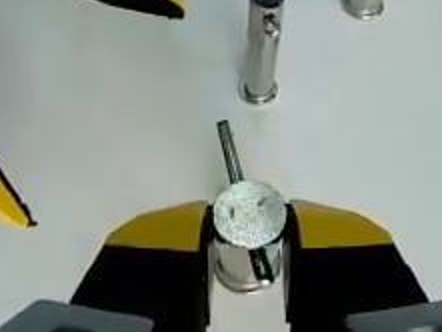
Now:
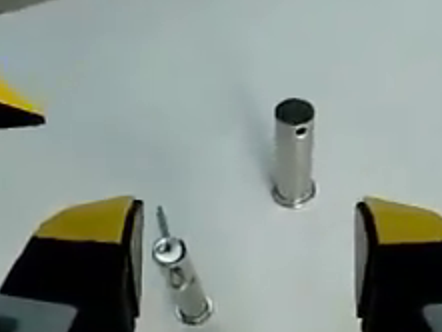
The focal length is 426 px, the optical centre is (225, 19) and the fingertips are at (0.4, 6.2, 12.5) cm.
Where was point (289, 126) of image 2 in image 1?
out of view
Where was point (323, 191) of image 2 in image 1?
[387, 14]
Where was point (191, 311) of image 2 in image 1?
[256, 88]
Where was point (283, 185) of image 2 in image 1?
out of view
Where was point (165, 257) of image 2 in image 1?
[261, 0]
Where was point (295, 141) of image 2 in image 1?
out of view
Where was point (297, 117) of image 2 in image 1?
out of view
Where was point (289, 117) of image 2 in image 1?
out of view
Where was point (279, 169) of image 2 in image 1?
out of view
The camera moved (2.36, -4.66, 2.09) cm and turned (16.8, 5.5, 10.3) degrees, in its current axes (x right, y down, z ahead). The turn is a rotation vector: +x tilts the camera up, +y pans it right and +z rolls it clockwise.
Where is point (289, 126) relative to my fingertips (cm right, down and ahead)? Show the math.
In image 1: out of view, so can't triangulate
Depth ~ 19.5 cm
Right of the camera ~ 3.0 cm
Down from the camera ~ 5.1 cm
Offset = (right, down, depth) - fingertips = (3.0, 5.1, 19.5) - (0.4, 6.2, 12.5) = (2.6, -1.1, 7.0) cm
Between the fingers? no
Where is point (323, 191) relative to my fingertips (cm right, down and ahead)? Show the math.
In image 1: (387, 14)
Lens distortion: too large to triangulate
Depth ~ 23.0 cm
Right of the camera ~ 5.7 cm
Down from the camera ~ 10.0 cm
Offset = (right, down, depth) - fingertips = (5.7, 10.0, 23.0) - (0.4, 6.2, 12.5) = (5.3, 3.8, 10.5) cm
Between the fingers? no
